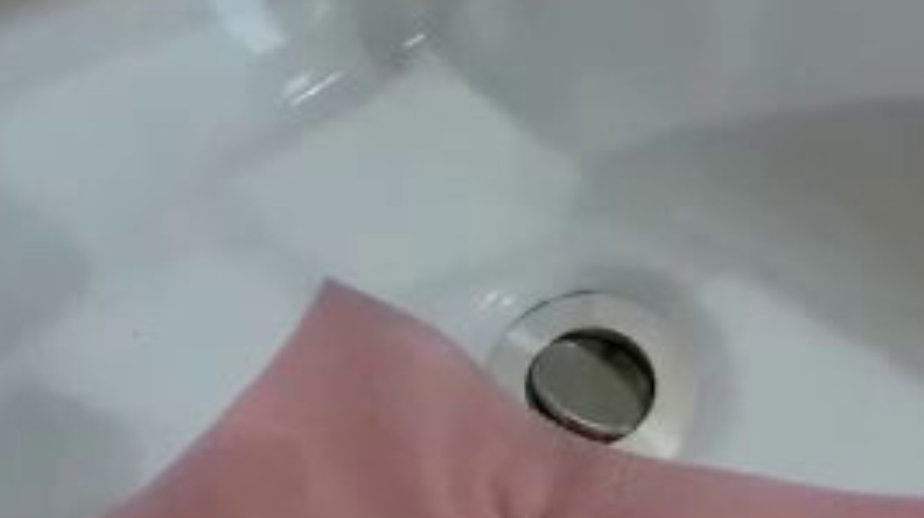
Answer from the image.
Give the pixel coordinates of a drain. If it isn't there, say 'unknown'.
(589, 376)
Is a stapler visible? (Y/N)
N
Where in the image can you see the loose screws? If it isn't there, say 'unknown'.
unknown
